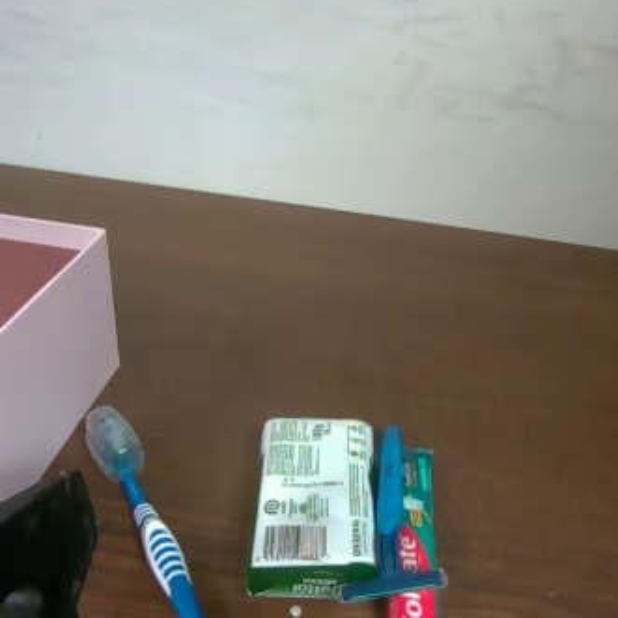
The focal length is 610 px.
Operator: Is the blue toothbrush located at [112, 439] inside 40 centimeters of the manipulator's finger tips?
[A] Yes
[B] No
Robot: A
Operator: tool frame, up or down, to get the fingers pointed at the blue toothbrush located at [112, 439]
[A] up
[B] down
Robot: B
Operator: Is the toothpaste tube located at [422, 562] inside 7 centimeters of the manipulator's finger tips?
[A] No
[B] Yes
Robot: A
